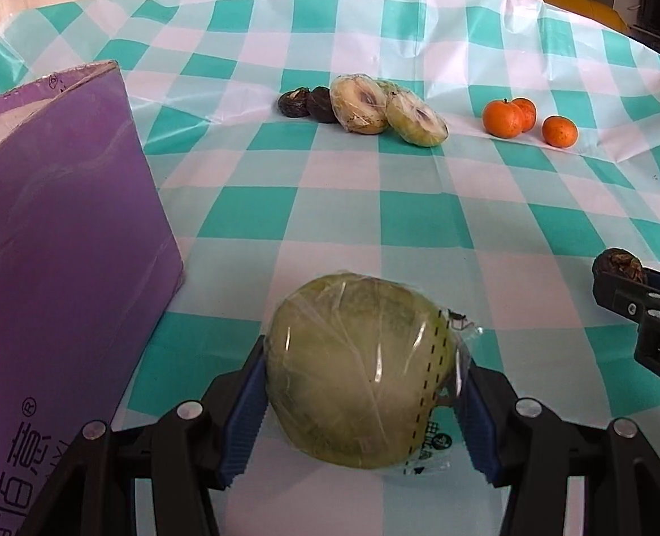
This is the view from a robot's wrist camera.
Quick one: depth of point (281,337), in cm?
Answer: The depth is 10.7 centimeters.
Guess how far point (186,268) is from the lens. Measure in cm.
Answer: It's roughly 19.0 centimeters from the lens.
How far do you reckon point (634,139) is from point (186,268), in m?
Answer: Roughly 0.474 meters in a straight line.
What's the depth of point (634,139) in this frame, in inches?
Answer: Roughly 10.7 inches from the viewpoint.
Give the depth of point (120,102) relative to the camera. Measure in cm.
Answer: Depth: 10.8 centimeters.
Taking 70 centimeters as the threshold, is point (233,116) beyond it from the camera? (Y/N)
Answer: N
